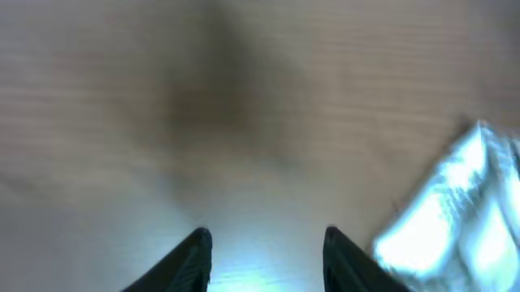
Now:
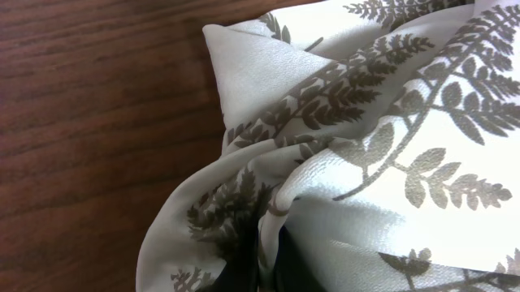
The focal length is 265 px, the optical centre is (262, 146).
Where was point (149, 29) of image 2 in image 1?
[359, 50]
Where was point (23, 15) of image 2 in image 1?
[296, 21]
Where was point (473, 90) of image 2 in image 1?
out of view
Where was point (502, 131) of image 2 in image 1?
out of view
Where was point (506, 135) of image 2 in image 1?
out of view
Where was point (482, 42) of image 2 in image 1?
out of view
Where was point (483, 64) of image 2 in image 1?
out of view
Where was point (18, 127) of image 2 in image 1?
[281, 86]
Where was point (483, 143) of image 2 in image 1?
out of view
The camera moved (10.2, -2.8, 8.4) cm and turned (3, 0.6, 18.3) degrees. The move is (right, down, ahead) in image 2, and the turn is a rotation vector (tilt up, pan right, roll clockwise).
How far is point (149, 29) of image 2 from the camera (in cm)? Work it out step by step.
Match in image 1: (359, 50)
Lens distortion: small
With the camera's turn undone = (359, 50) rotated by (-3, -0.6, -18.3) degrees = (322, 41)
Parallax in x = 322 - 149 = 173 px
Pixels from centre = 322 - 262 = 60 px
Depth = (focal length × move right - pixels from centre × move ahead) / parallax = (265 × 10.2 - 60 × 8.4) / 173 = (2703 - 504) / 173 = 2199 / 173 = 12.7 cm
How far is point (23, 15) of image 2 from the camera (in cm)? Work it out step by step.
Match in image 1: (296, 21)
Lens distortion: small
With the camera's turn undone = (296, 21) rotated by (-3, -0.6, -18.3) degrees = (255, 34)
Parallax in x = 255 - 23 = 232 px
Pixels from centre = 255 - 262 = -7 px
Depth = (focal length × move right - pixels from centre × move ahead) / parallax = (265 × 10.2 - (-7) × 8.4) / 232 = (2703 - (-58.8)) / 232 = 2761.8 / 232 = 11.9 cm
